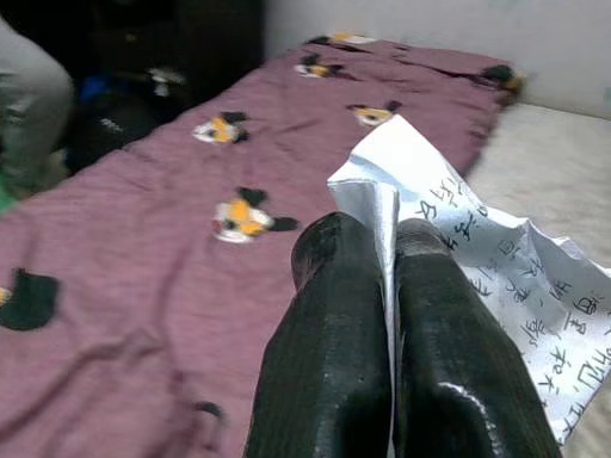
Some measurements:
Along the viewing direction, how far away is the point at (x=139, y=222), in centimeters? 73.8
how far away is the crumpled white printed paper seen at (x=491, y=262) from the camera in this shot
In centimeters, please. 11.3
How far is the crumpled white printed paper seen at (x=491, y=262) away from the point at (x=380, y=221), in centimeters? 4.4
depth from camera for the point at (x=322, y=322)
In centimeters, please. 6.2
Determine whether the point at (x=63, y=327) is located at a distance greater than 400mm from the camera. Yep
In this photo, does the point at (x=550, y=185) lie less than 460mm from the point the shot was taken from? Nope
